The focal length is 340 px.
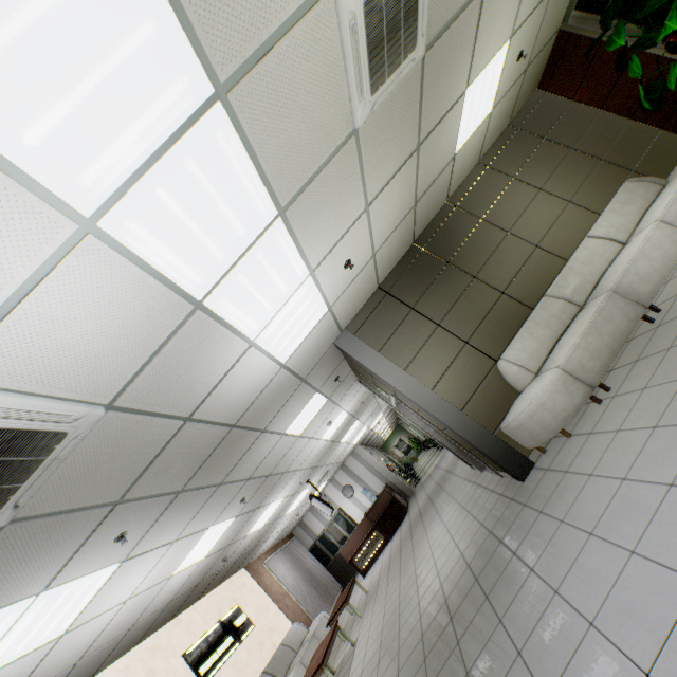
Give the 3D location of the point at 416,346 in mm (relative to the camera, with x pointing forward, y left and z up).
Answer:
(5297, -1217, -124)

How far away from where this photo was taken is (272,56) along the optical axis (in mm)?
1969

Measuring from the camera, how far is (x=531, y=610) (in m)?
2.61

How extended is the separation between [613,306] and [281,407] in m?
4.68

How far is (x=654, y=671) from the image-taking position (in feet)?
5.09

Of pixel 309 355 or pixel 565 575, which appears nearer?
pixel 565 575

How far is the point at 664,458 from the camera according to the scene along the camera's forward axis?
238cm

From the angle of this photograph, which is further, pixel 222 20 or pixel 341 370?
pixel 341 370

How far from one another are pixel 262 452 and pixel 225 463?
42.0 inches

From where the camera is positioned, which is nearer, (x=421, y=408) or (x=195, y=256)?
(x=195, y=256)

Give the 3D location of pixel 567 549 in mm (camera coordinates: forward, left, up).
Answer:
(2701, -1828, -1684)

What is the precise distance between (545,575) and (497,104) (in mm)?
6174

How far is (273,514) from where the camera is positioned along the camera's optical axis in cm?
983

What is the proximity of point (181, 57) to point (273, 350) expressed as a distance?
2852mm

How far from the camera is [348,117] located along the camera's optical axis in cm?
277

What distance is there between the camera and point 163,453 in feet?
11.3

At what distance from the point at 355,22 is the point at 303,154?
0.86 meters

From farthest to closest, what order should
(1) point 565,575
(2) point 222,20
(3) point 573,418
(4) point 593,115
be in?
1. (4) point 593,115
2. (3) point 573,418
3. (1) point 565,575
4. (2) point 222,20

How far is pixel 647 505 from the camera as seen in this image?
224 cm

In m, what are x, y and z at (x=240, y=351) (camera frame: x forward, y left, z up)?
(3.50, 1.01, -0.14)

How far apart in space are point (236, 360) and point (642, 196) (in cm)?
639

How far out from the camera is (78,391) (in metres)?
2.23

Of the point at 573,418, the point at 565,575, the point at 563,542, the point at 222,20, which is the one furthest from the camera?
the point at 573,418
